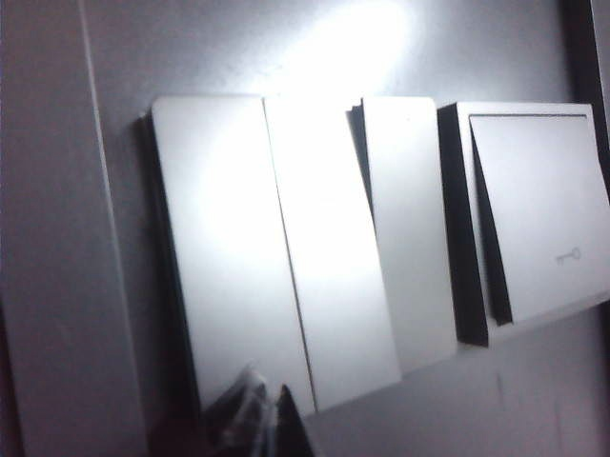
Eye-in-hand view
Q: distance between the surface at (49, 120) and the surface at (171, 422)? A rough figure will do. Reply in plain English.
The surface at (49, 120) and the surface at (171, 422) are 3 in apart.
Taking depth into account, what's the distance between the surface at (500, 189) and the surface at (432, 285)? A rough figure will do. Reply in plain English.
From the surface at (500, 189) to the surface at (432, 285) it is 2 in.
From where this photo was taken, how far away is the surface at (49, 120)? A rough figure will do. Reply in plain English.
The surface at (49, 120) has a depth from the camera of 4 in.
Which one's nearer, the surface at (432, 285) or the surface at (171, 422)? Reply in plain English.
For the surface at (432, 285) versus the surface at (171, 422), closer to the camera is the surface at (171, 422).
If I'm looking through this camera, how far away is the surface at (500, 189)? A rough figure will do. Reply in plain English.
The surface at (500, 189) appears at a camera distance of 6 in.
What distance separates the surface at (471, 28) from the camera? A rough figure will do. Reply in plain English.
The camera's distance to the surface at (471, 28) comes out to 7 in.
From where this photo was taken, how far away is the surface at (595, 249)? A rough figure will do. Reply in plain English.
Looking through the camera, the surface at (595, 249) is about 7 in away.
